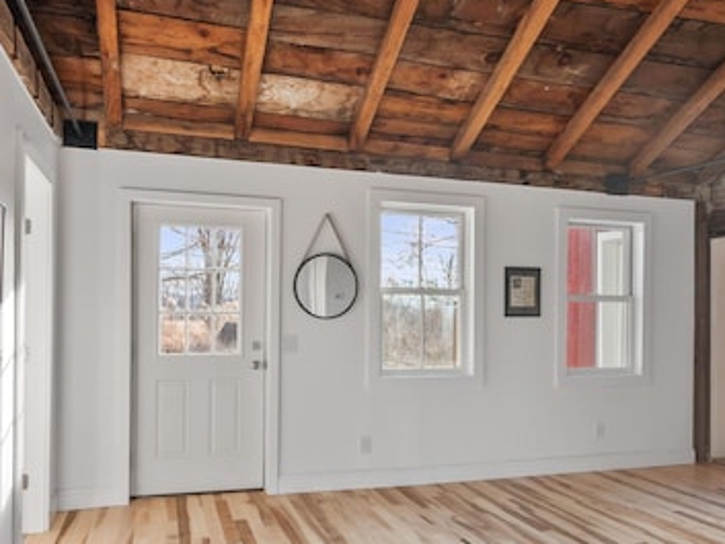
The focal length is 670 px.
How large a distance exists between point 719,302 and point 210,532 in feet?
15.4

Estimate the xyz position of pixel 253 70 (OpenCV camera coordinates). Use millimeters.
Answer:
(-638, -1183, 4049)

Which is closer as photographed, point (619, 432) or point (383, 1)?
point (383, 1)

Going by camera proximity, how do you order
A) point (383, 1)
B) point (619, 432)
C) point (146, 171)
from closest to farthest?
point (383, 1) < point (146, 171) < point (619, 432)

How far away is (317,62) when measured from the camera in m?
4.30

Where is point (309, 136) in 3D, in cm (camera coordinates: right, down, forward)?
(-38, -96, 487)

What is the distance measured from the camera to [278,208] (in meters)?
4.72

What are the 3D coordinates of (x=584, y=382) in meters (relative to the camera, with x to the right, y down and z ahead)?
(1.82, 0.91, 5.35)

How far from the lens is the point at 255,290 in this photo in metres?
4.82

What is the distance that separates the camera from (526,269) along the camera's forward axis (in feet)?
17.2

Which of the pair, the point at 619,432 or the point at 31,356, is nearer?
the point at 31,356

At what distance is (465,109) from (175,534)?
11.0 feet

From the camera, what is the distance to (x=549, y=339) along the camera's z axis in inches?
208

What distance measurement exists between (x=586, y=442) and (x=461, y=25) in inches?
133

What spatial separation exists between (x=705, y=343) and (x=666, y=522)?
2.25 metres

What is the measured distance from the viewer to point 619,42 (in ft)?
14.1

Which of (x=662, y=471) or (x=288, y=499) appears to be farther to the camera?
(x=662, y=471)

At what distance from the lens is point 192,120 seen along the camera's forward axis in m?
4.65

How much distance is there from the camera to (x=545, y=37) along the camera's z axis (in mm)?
4220

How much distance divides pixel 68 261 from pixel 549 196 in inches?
141

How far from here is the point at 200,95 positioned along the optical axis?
447 centimetres

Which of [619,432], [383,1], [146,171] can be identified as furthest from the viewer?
[619,432]

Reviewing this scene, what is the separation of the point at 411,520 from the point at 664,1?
3.41m
